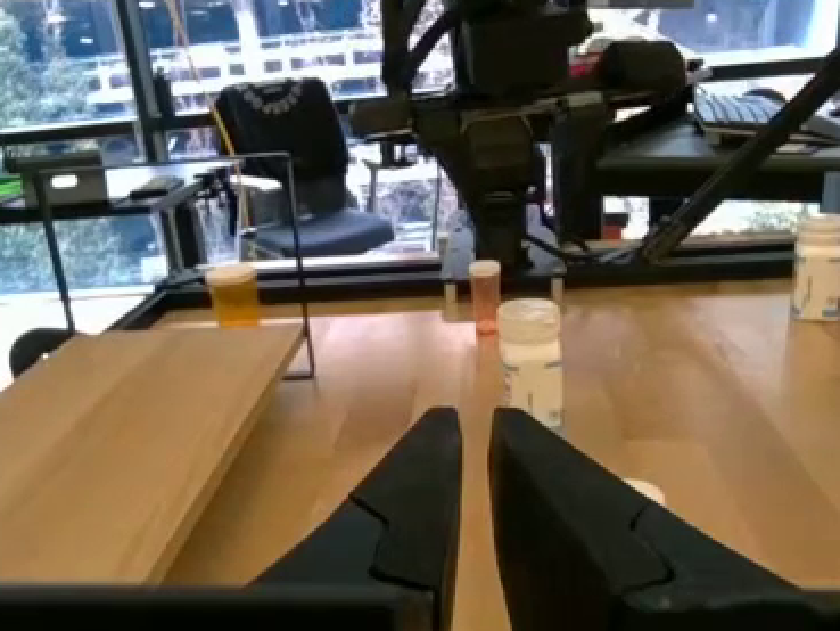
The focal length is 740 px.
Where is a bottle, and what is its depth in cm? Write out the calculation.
Pixel: (820, 267)
Endpoints: (817, 321), (823, 214)
Size in the image = √((823 - 817)² + (321 - 214)²) = 107 px
Actual size ≈ 9.0 cm
Depth = focal length · actual size / size in the image = 740 · 9.0 / 107 = 62.2 cm
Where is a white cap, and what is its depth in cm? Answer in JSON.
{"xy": [536, 333], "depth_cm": 42.7}
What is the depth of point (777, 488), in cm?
40.4
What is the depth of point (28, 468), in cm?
40.7
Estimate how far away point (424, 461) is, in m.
0.084
